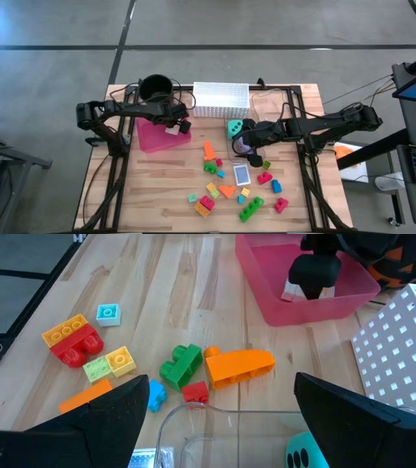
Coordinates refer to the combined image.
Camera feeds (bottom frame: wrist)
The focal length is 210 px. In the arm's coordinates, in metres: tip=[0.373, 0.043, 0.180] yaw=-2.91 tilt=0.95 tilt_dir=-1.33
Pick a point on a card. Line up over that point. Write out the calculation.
Card: pixel (293, 291)
Spot straight below the gripper: (217, 448)
Error right in the picture ≈ 0.149 m
Error up in the picture ≈ 0.264 m
Picture right, in the arm's axes = (cos(yaw), sin(yaw)) = (cos(-2.91), sin(-2.91)) = (-0.973, -0.230)
Picture up, in the arm's axes = (-sin(yaw), cos(yaw)) = (0.230, -0.973)
Move = error right × picture right + error up × picture up = 0.149 × (-0.973, -0.230) + 0.264 × (0.230, -0.973) = (-0.084, -0.291) m
Goal = tip + move = (0.373, 0.043) + (-0.084, -0.291) = (0.289, -0.248) m
Distance to move = √((-0.084)² + (-0.291)²) = 0.303 m
Lined up already (within 0.02 m)? 0.303 ≥ 0.02, so no
